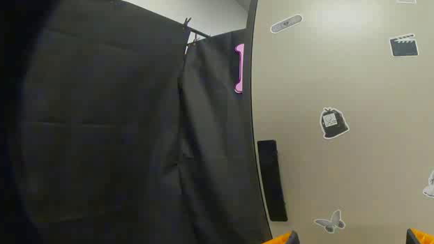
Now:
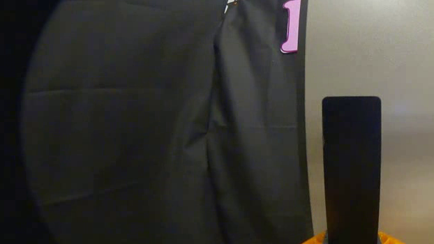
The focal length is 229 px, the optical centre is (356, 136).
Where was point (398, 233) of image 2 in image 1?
[299, 207]
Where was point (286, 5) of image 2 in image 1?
[237, 48]
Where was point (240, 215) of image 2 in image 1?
[212, 232]
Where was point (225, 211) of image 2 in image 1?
[199, 229]
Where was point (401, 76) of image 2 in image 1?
[290, 130]
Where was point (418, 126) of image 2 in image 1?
[299, 153]
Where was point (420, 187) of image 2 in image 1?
[305, 182]
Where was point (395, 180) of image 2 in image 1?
[292, 179]
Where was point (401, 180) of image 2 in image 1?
[295, 179]
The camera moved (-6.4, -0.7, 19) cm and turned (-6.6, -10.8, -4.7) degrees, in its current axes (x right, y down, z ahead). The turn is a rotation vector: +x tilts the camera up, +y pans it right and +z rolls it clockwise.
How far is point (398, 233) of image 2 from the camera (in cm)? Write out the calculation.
Same point in image 1: (299, 207)
Lens distortion: too large to triangulate
Depth by eye ≈ 16.4 cm
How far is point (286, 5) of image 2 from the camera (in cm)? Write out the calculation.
Same point in image 1: (237, 48)
Lens distortion: too large to triangulate
Depth by eye ≈ 85.9 cm
